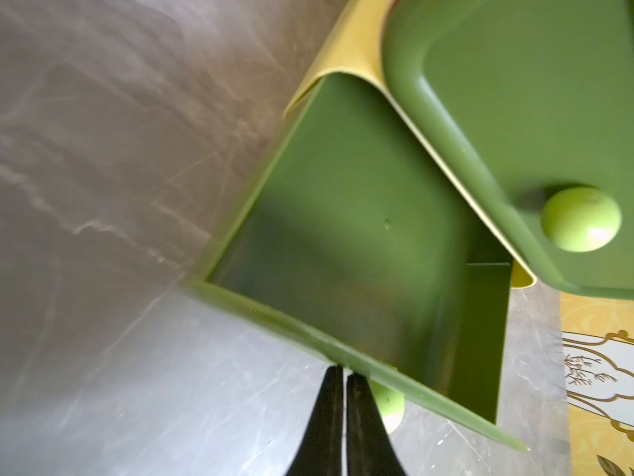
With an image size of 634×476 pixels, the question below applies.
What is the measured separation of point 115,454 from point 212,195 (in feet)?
0.335

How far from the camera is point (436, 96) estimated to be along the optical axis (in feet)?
0.279

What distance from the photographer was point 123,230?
11.5cm

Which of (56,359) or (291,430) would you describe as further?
(291,430)

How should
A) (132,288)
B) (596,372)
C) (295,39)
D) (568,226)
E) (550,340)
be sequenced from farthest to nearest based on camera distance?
(596,372) > (550,340) > (295,39) > (132,288) > (568,226)

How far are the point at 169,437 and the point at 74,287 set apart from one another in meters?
0.068

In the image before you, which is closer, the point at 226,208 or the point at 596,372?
the point at 226,208

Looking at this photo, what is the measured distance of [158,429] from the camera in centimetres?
11.7

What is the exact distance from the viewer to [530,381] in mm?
334

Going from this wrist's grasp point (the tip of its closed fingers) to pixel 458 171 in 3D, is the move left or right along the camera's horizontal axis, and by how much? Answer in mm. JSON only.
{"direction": "right", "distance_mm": 51}

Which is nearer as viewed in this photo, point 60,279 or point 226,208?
point 60,279

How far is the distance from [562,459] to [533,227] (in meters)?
0.500

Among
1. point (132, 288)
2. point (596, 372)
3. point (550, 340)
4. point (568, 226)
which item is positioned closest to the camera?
point (568, 226)

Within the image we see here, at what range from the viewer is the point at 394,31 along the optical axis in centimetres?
7.7

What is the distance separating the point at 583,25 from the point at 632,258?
11.2cm

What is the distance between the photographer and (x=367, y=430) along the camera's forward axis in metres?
0.065

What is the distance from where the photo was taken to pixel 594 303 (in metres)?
0.435

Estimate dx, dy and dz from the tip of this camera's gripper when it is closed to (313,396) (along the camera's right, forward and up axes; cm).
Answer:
(-1.1, 6.1, -3.8)

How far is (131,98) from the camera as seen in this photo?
0.391ft

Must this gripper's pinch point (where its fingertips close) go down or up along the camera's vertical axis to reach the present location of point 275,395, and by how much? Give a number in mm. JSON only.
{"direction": "down", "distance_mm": 29}

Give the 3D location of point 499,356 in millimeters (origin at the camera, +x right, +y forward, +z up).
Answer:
(127, 174, -76)

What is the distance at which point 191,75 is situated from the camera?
13.2 cm

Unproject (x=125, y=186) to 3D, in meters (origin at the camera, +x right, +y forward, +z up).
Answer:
(-0.078, 0.117, 0.020)

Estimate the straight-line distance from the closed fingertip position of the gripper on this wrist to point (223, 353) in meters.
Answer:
0.064

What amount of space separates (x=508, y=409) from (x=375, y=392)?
0.284m

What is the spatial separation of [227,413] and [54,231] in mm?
99

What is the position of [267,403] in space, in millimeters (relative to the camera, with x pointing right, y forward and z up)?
(-25, 142, -80)
